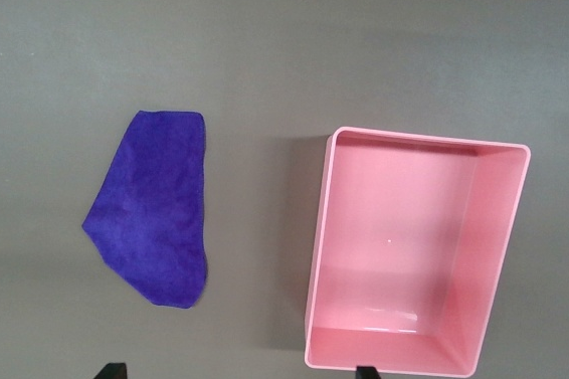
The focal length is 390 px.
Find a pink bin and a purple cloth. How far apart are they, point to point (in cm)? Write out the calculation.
Pink bin: at (416, 212), depth ≈ 57.5 cm
Purple cloth: at (144, 220), depth ≈ 57.1 cm
Gap in the image plane ≈ 40.2 cm
Depth gap = 57.5 − 57.1 = 0.4 cm
Distance = √(gap in the image plane² + depth gap²) = √(40.2² + 0.4²) = 40.2 cm
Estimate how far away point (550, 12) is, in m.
0.511
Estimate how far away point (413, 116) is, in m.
0.543
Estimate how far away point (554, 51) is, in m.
0.523
